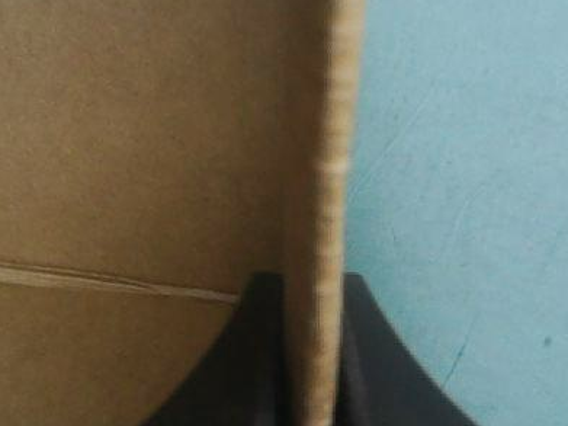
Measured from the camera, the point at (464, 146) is 32.0 cm away.
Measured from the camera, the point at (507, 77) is 32.1 cm away.
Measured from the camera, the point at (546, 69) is 32.1 cm away.
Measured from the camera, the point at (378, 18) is 32.2 cm away.
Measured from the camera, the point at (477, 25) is 32.2 cm away.
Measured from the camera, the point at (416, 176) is 31.9 cm away.
